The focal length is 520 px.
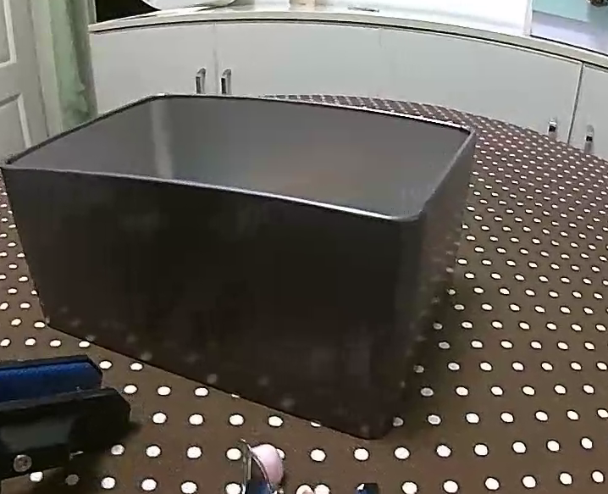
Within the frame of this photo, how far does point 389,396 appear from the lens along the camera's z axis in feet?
0.440

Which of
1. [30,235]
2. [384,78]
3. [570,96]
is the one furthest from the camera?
[384,78]

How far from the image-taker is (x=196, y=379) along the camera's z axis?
15.9 cm

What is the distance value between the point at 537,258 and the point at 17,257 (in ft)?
0.833

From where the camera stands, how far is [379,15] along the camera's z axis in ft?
3.036

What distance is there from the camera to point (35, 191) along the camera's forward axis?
0.496ft

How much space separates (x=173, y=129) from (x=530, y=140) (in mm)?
312

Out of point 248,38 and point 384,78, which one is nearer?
point 384,78

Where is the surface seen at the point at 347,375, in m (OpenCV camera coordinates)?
(0.011, 0.033, 0.131)

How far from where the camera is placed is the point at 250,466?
0.123 m

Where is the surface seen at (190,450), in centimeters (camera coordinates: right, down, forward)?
(-3.2, 5.6, 13.5)

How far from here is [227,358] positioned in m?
0.148

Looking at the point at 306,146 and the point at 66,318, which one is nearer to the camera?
the point at 66,318

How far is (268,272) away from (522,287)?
0.131 metres

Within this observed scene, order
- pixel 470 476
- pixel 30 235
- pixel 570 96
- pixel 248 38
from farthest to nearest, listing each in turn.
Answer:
pixel 248 38 > pixel 570 96 > pixel 30 235 > pixel 470 476

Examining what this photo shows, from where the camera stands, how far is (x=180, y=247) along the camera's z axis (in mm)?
135

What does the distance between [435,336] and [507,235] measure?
0.099 m

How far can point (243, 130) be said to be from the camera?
0.219 metres

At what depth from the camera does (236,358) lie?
146 mm

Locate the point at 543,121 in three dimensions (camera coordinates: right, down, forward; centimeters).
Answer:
(42.8, -24.9, 87.3)

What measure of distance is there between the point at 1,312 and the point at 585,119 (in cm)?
93.7

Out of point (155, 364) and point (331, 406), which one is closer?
point (331, 406)

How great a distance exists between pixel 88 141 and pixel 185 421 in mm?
118
